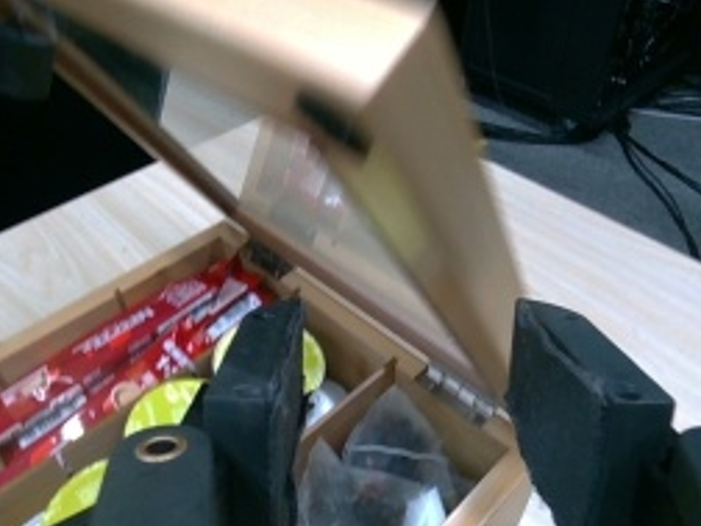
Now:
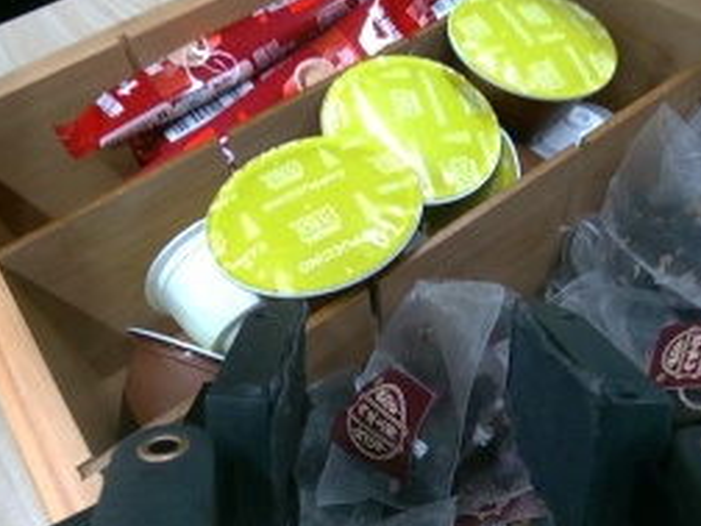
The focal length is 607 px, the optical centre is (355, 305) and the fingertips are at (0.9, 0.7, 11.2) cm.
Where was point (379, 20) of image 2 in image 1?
[170, 351]
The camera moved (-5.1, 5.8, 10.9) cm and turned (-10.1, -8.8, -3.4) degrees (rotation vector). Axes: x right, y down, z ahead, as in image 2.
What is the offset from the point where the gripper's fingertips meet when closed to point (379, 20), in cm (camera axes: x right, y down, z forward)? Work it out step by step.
Match in image 1: (170, 351)
Lens distortion: small
With the camera's turn undone = (170, 351) rotated by (10.1, 8.8, 3.4) degrees = (269, 236)
Shift in y = 236 - 20 = 216 px
Pixels from centre = 236 - 305 = -69 px
Depth = (focal length × move down - pixels from centre × move ahead) / shift = (607 × 5.8 - (-69) × 10.9) / 216 = (3520.6 - (-752.1)) / 216 = 4272.7 / 216 = 19.8 cm
Right of the camera = (x - centre x) × depth / focal length = (379 - 355) × 19.8 / 607 = 0.8 cm
Down from the camera = (y - centre y) × depth / focal length = (20 - 305) × 19.8 / 607 = -9.3 cm
Offset = (right, down, depth) - fingertips = (0.8, -9.3, 19.8) - (0.9, 0.7, 11.2) = (-0.1, -10.0, 8.6) cm
Between the fingers? no
